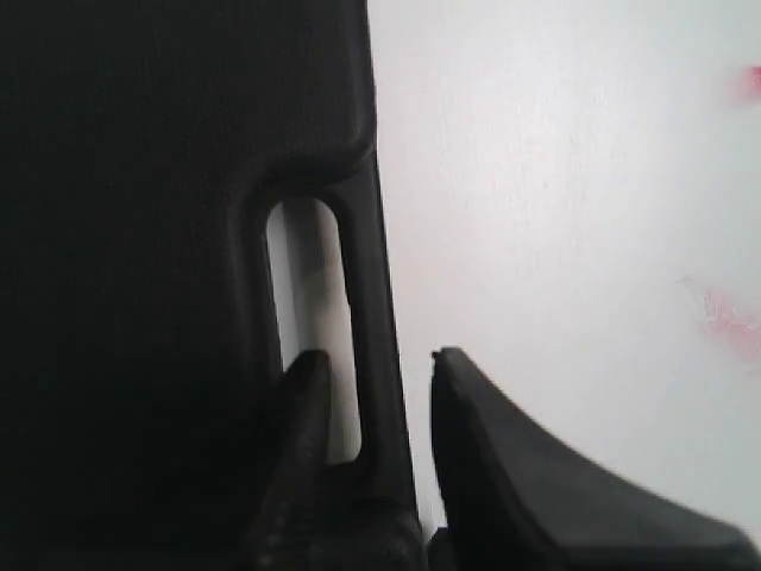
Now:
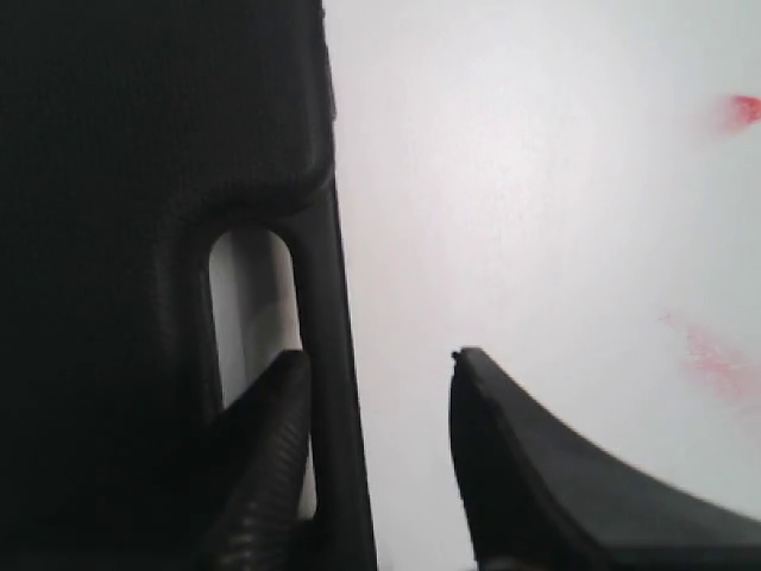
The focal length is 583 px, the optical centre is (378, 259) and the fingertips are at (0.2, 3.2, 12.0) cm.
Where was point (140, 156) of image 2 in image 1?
[210, 133]
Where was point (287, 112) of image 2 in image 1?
[335, 90]
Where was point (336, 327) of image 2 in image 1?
[377, 279]
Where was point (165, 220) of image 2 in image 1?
[230, 194]
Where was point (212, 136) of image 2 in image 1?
[270, 113]
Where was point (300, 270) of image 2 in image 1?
[345, 233]
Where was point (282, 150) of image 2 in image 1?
[331, 124]
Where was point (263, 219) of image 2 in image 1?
[313, 188]
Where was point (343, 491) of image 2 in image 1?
[383, 429]
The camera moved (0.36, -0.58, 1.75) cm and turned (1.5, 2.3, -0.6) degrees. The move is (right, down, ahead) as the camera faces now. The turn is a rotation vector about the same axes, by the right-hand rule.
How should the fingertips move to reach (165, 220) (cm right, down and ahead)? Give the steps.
In image 1: (230, 194)
Lens distortion: small
Without the rotation = (230, 194) rotated by (-1.5, -2.3, 0.6) degrees = (206, 207)
Parallax in x = 206 − 165 = 41 px
Pixels from centre = 206 − 378 = -172 px
Depth = (focal length × move right − pixels from centre × move ahead) / parallax = (583 × 0.36 − (-172) × 1.75) / 41 = (209.88 − (-301)) / 41 = 510.88 / 41 = 12.5 cm
Right of the camera = (x − centre x) × depth / focal length = (165 − 378) × 12.5 / 583 = -4.6 cm
Down from the camera = (y − centre y) × depth / focal length = (220 − 259) × 12.5 / 583 = -0.8 cm
From the fingertips = (right, down, depth) − fingertips = (-4.6, -0.8, 12.5) − (0.2, 3.2, 12.0) = (-4.8, -4.0, 0.5) cm
Is that point where the fingertips would close? no
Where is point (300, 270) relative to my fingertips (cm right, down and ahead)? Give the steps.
In image 1: (345, 233)
Lens distortion: small
Without the rotation = (345, 233) rotated by (-1.5, -2.3, 0.6) degrees = (322, 248)
Parallax in x = 322 − 300 = 22 px
Pixels from centre = 322 − 378 = -56 px
Depth = (focal length × move right − pixels from centre × move ahead) / parallax = (583 × 0.36 − (-56) × 1.75) / 22 = (209.88 − (-98)) / 22 = 307.88 / 22 = 14.0 cm
Right of the camera = (x − centre x) × depth / focal length = (300 − 378) × 14.0 / 583 = -1.9 cm
Down from the camera = (y − centre y) × depth / focal length = (270 − 259) × 14.0 / 583 = 0.3 cm
From the fingertips = (right, down, depth) − fingertips = (-1.9, 0.3, 14.0) − (0.2, 3.2, 12.0) = (-2.1, -2.9, 2.0) cm
Is that point where the fingertips would close? no
